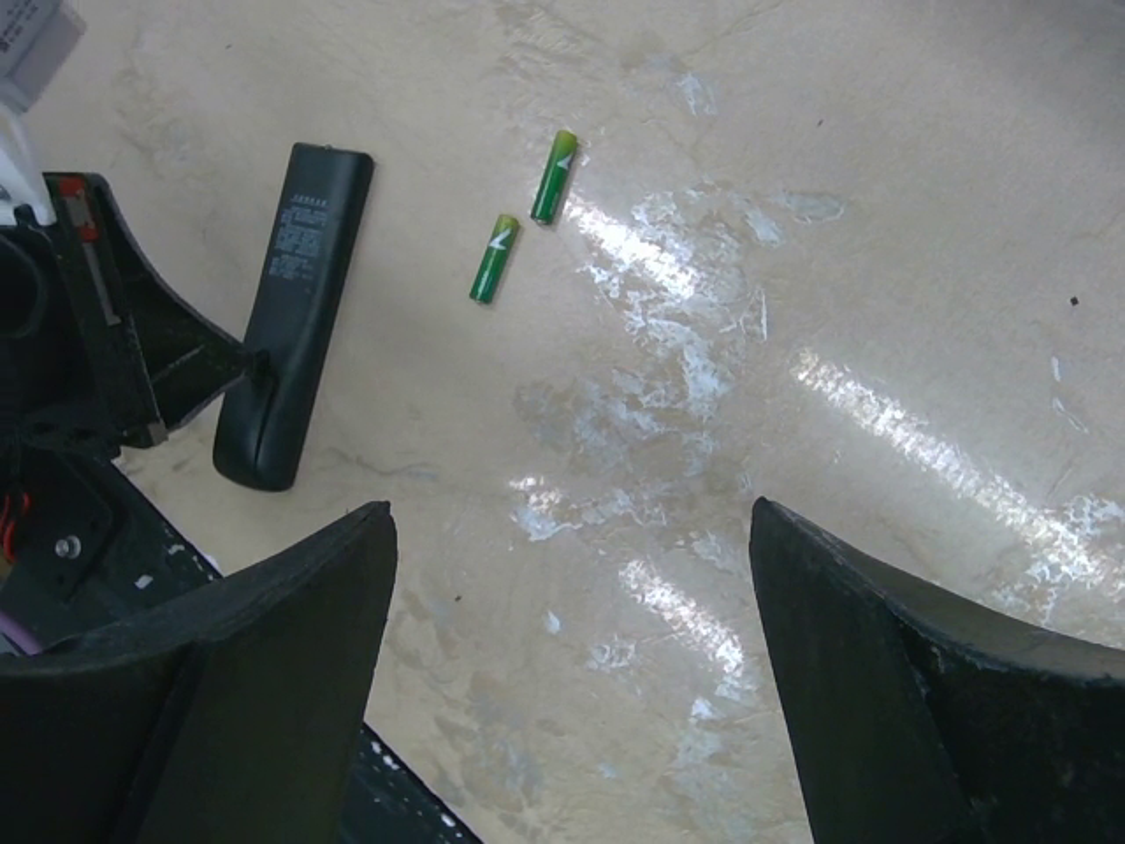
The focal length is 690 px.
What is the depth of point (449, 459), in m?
0.34
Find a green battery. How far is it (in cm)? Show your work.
Location: (565, 148)
Edges: (541, 222), (569, 133)
Size in the image = sqrt((569 - 541)^2 + (222 - 133)^2) = 93 px
Physical size: about 4.4 cm
Distance = focal length * physical size / size in the image = 690 * 4.4 / 93 = 32.6 cm
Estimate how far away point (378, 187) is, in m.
0.36
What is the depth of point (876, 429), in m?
0.29
